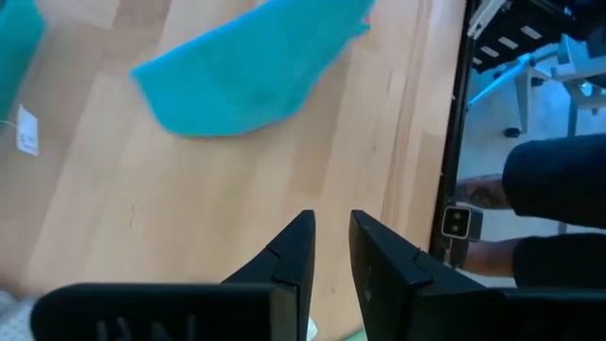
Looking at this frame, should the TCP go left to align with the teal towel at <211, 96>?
yes
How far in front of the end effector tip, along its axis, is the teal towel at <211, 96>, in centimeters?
24.2
